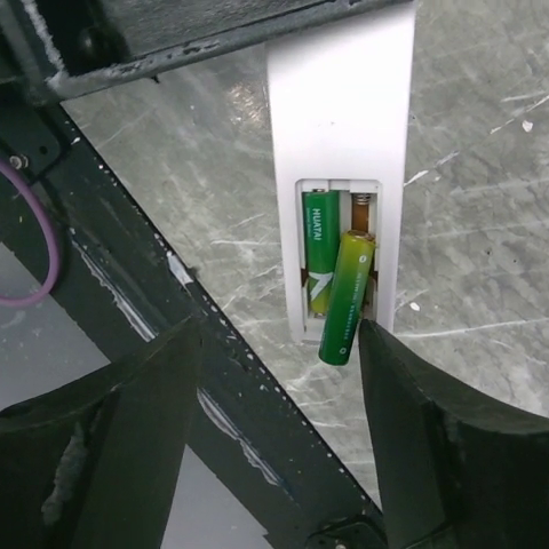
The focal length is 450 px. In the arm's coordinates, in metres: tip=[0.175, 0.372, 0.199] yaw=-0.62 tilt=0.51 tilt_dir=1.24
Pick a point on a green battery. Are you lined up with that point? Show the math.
Green battery: pixel (358, 245)
Where the gripper would land: (280, 323)
Error right in the picture ≈ 0.025 m
Error up in the picture ≈ 0.032 m
Picture right, in the arm's axes = (cos(yaw), sin(yaw)) = (cos(-0.62), sin(-0.62)) = (0.814, -0.581)
Picture up, in the arm's axes = (-sin(yaw), cos(yaw)) = (0.581, 0.814)
Move = error right × picture right + error up × picture up = 0.025 × (0.814, -0.581) + 0.032 × (0.581, 0.814) = (0.039, 0.012) m
Goal = tip + move = (0.175, 0.372) + (0.039, 0.012) = (0.214, 0.384) m
Length of the move = √(0.039² + 0.012²) = 0.041 m
Lined up (within 0.02 m)? 0.041 ≥ 0.02, so no
